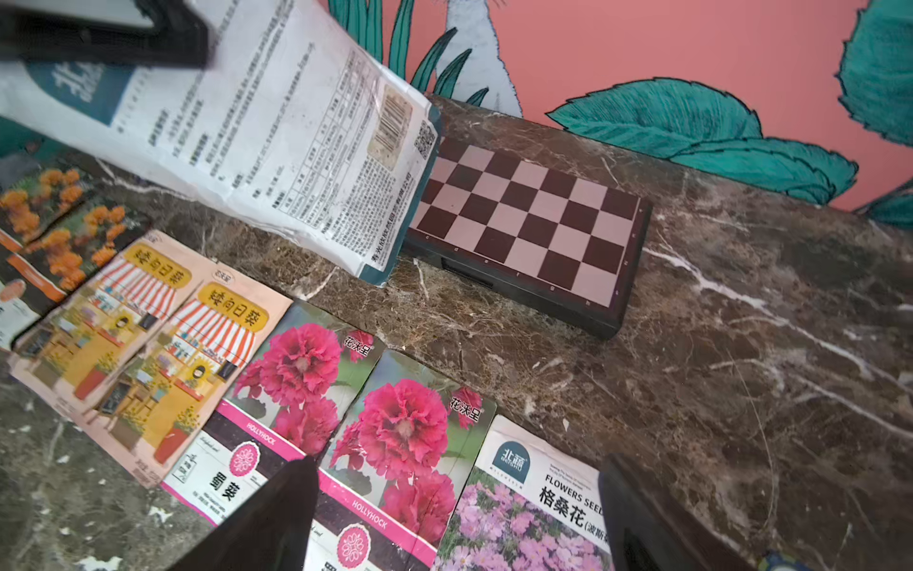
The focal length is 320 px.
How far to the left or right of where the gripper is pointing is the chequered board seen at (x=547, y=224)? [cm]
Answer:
Just about 9.1 centimeters to the right.
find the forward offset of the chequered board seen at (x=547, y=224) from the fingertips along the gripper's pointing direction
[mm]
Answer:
I'd say 246 millimeters.
